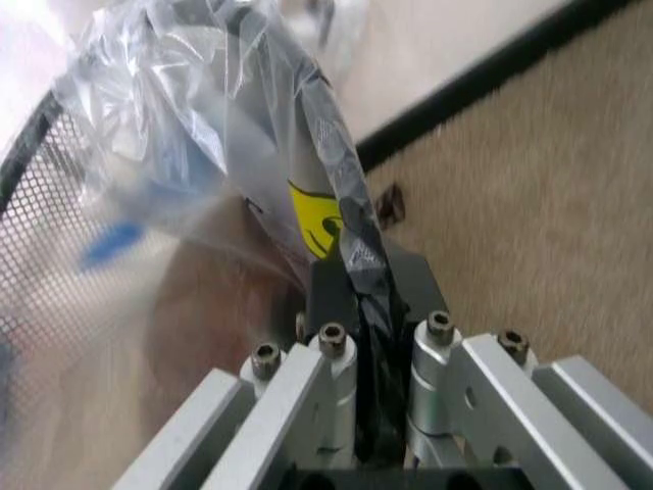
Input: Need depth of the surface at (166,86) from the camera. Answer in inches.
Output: Depth: 5.2 in.
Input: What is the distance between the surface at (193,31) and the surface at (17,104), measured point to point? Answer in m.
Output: It comes to 0.454 m.
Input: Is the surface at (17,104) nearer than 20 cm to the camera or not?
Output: No
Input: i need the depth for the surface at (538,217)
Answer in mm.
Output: That's 389 mm.
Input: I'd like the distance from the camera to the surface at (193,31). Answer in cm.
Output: The camera is 11.9 cm from the surface at (193,31).
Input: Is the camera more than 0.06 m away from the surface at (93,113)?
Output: Yes
